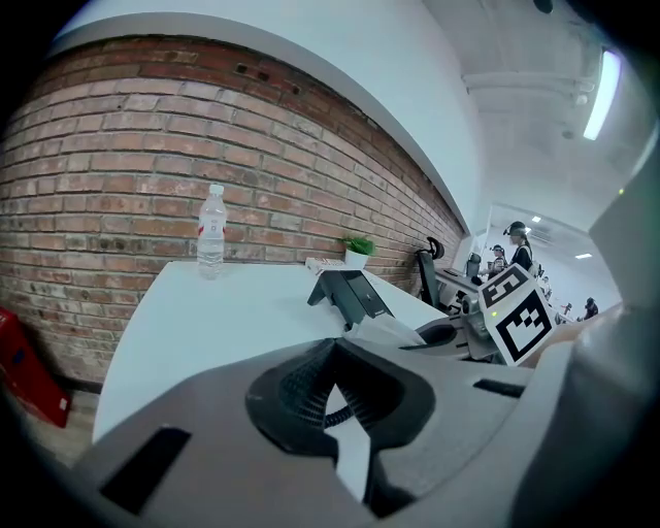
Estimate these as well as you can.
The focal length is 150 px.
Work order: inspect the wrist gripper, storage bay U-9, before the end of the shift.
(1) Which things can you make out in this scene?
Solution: I can see a clear plastic bottle, a potted plant, a dark grey object, a white table, a brick wall, black-and-white square markers, a red object on the floor and some people in the background.
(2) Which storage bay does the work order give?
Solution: The work order gives storage bay U-9.
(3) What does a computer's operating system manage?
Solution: Its hardware and running programs.
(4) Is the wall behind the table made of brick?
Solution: Yes, it's brick.
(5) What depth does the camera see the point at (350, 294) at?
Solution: about 29.8 centimeters
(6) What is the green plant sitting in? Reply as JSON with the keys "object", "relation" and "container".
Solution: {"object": "green plant", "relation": "in", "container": "white pot"}
